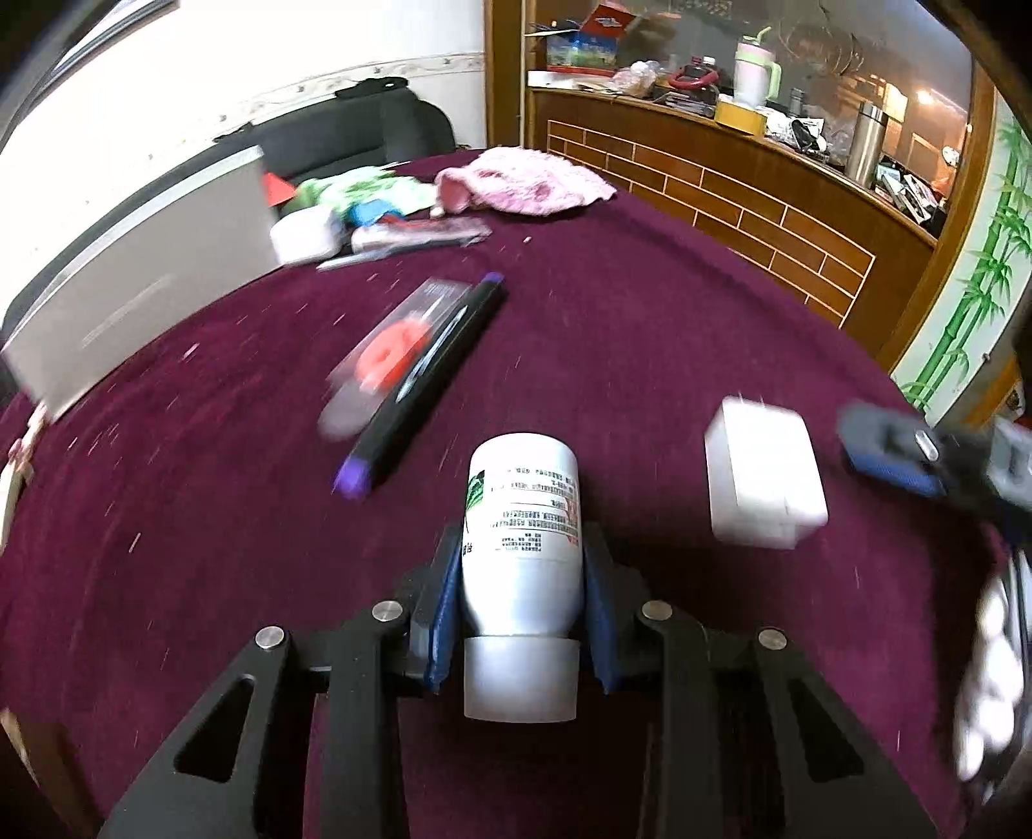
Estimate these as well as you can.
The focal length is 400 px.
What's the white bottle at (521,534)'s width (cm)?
3.0 centimetres
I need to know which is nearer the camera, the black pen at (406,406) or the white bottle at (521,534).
the white bottle
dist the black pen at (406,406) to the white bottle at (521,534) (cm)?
8.6 centimetres
